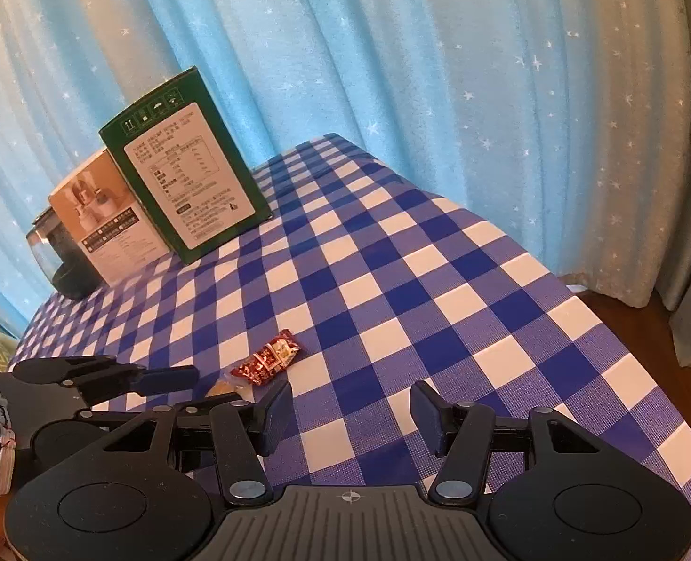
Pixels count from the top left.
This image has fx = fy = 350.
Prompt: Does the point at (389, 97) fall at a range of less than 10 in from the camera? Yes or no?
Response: No

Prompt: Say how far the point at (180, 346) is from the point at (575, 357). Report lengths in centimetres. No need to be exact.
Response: 31 cm

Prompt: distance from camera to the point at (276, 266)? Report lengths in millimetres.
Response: 325 mm

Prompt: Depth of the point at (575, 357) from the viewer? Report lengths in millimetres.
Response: 167 mm

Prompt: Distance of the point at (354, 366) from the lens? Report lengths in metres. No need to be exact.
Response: 0.22 m

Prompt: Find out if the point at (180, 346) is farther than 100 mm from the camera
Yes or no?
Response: Yes

